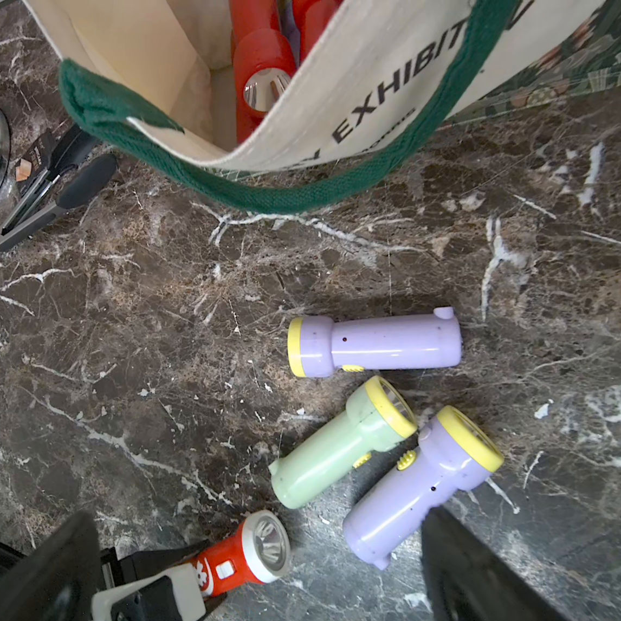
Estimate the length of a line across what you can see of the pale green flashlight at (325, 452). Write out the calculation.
Real span: about 12.1 cm
Endpoints: (273, 489), (403, 398)
Apparent span = sqrt((403 - 273)^2 + (489 - 398)^2) = 159 px
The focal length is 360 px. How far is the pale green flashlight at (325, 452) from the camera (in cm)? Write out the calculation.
Distance from the camera = focal length * real span / apparent span = 360 * 12.1 / 159 = 27.4 cm
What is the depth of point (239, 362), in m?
0.349
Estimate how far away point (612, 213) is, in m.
0.240
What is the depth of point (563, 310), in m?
0.248
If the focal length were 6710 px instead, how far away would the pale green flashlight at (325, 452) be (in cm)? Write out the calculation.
Distance from the camera = focal length * real span / apparent span = 6710 * 12.1 / 159 = 510.6 cm
